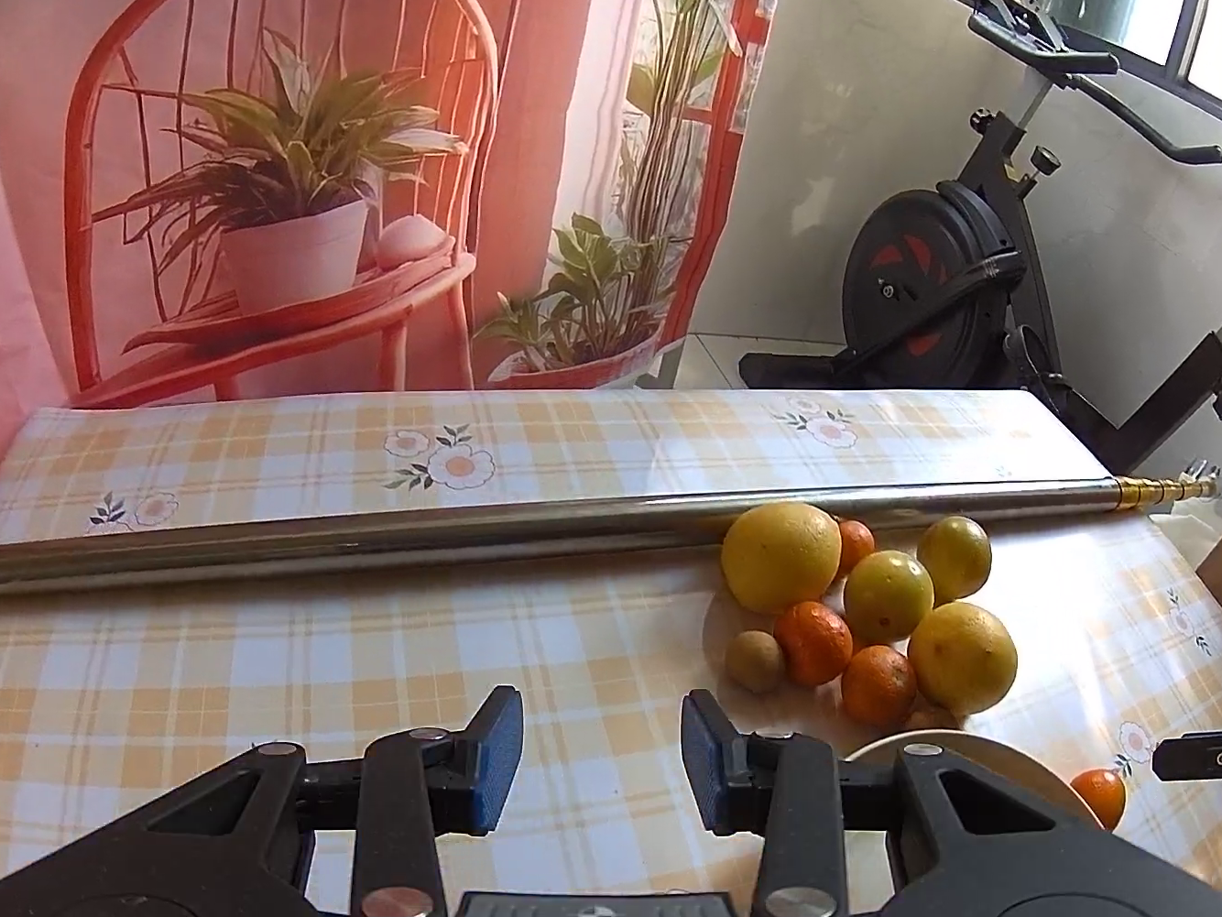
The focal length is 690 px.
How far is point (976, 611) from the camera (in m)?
0.291
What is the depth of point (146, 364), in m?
0.456
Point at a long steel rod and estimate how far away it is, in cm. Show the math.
Pixel: (628, 522)
Edge pixels: (543, 501), (547, 557)
Size in pixels = sqrt((547 - 543)**2 + (557 - 501)**2) = 56 px
Real size ~ 2.7 cm
Depth = focal length * real size / size in pixels = 690 * 2.7 / 56 = 33.3 cm
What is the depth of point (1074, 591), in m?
0.394
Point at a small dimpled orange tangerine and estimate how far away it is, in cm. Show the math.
Pixel: (812, 634)
Edge pixels: (802, 601), (827, 682)
Size in pixels = sqrt((827 - 802)**2 + (682 - 601)**2) = 85 px
Real size ~ 3.9 cm
Depth = focal length * real size / size in pixels = 690 * 3.9 / 85 = 31.7 cm
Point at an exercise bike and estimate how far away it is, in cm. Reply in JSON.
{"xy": [943, 300], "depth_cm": 108.8}
